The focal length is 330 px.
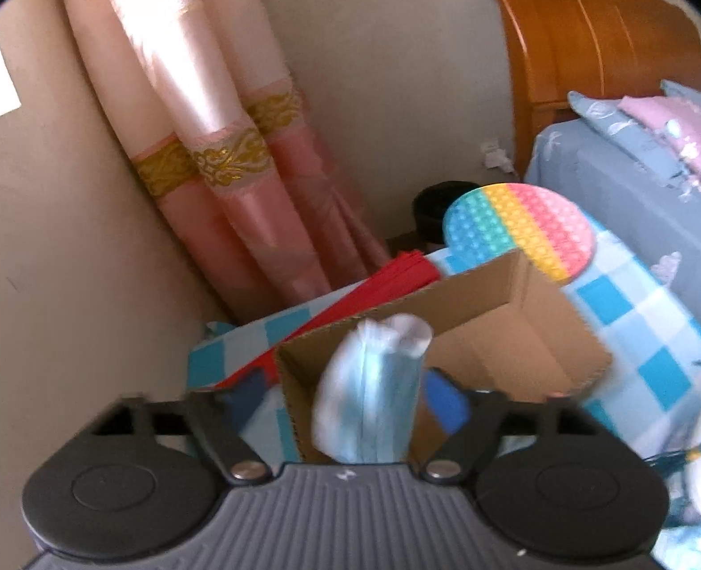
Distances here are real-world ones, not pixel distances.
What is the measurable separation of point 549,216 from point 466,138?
77.4cm

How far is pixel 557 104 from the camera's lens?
29.80 inches

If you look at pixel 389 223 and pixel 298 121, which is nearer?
pixel 298 121

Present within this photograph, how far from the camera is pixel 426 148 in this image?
3.311ft

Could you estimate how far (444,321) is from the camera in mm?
293

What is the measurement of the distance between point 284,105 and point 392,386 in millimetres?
395

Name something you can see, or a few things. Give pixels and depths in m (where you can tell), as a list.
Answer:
- open cardboard box [505,316]: 0.295 m
- bed [626,182]

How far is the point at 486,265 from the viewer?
0.871ft

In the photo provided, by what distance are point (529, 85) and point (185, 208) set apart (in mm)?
940

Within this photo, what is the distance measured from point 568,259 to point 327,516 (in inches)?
14.74

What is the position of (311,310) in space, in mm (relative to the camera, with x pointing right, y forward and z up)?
(-45, 374, -29)

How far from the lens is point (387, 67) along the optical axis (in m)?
0.808

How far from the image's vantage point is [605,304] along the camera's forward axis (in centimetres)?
27.5

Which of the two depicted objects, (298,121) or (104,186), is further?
(298,121)

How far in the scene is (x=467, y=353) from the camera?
0.282 m

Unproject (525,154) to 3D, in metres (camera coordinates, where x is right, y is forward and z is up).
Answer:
(0.577, 0.925, 0.433)

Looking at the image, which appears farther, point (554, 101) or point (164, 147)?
point (554, 101)

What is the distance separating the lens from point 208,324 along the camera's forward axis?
44.4cm
